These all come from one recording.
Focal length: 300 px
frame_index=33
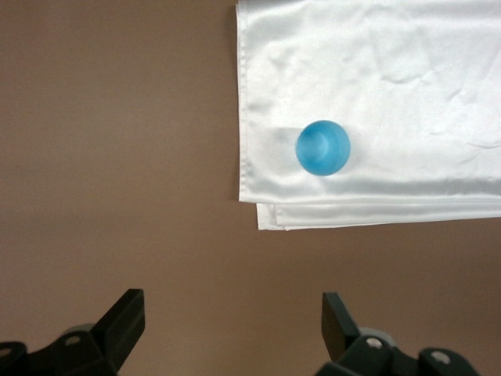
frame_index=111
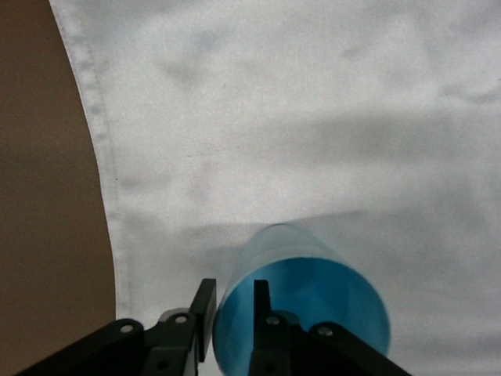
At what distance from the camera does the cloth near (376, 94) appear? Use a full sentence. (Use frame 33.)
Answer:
Judging by eye, the cloth near (376, 94) is 47.9 centimeters from the camera.
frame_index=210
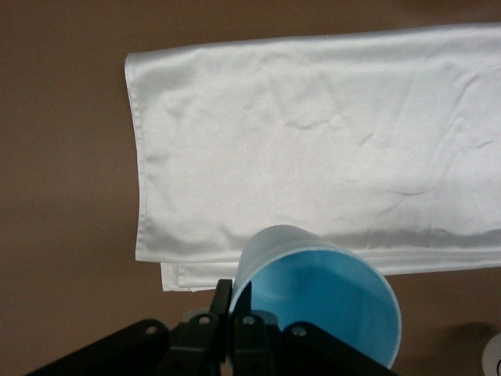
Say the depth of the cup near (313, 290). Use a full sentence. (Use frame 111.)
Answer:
The depth of the cup near (313, 290) is 19.5 centimeters.
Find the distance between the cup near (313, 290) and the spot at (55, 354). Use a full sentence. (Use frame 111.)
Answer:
Taking depth into account, the cup near (313, 290) and the spot at (55, 354) are 14.2 centimeters apart.
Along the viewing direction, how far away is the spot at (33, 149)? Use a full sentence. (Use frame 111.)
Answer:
The estimated depth of the spot at (33, 149) from the camera is 19.9 centimeters.
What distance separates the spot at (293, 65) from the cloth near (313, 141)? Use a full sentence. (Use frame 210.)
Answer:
Measured point to point, the spot at (293, 65) and the cloth near (313, 141) are 11.3 centimeters apart.
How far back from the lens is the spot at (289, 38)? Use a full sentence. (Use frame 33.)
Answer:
From where the picture was taken, the spot at (289, 38) is about 46.0 centimeters away.
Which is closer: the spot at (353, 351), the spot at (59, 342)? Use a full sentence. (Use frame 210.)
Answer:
Comparing the spot at (353, 351) and the spot at (59, 342), the smaller distance from the camera belongs to the spot at (353, 351).
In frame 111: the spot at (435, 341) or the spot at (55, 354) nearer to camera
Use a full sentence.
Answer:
For the spot at (435, 341) versus the spot at (55, 354), closer to the camera is the spot at (55, 354).
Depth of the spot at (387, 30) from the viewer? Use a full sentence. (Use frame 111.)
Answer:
The z-distance from the camera to the spot at (387, 30) is 18.6 centimeters.
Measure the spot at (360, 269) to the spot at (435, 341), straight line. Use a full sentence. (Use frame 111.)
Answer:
The 3D distance between the spot at (360, 269) and the spot at (435, 341) comes to 7.6 centimeters.
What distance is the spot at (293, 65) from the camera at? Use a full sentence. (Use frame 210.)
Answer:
The z-distance from the camera to the spot at (293, 65) is 44.0 centimeters.
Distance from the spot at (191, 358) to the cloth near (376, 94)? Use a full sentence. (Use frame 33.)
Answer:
The real-world distance between the cloth near (376, 94) and the spot at (191, 358) is approximately 56.0 centimeters.
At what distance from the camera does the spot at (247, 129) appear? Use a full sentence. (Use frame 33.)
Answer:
The range from the camera to the spot at (247, 129) is 48.9 centimeters.
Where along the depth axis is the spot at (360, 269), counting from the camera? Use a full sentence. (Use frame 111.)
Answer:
Seen from the camera, the spot at (360, 269) lies at a depth of 20.9 centimeters.
